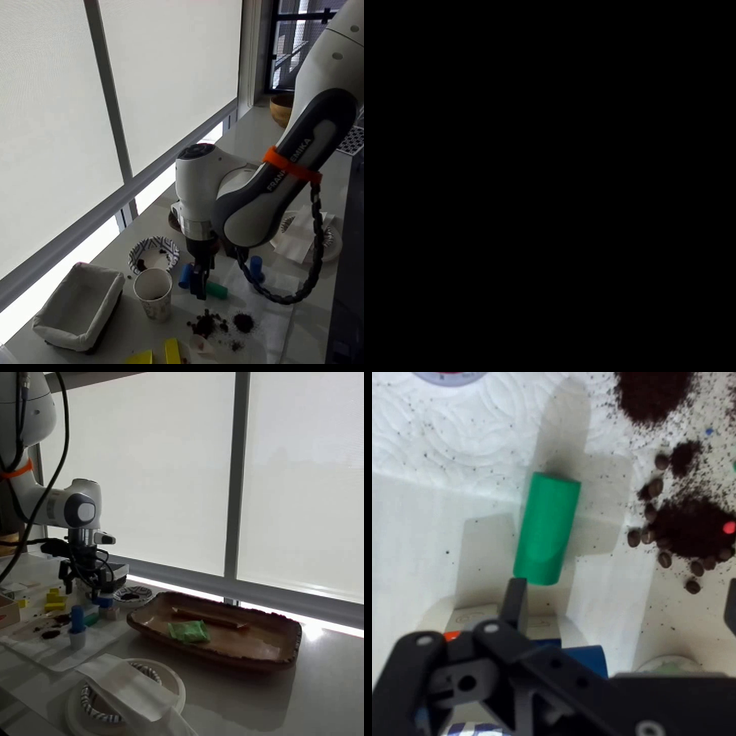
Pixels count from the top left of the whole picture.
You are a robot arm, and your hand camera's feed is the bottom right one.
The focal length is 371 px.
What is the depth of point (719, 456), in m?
0.223
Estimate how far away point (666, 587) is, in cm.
24.7
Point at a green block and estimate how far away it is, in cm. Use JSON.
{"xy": [547, 528], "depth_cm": 19.9}
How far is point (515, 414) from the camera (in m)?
0.207
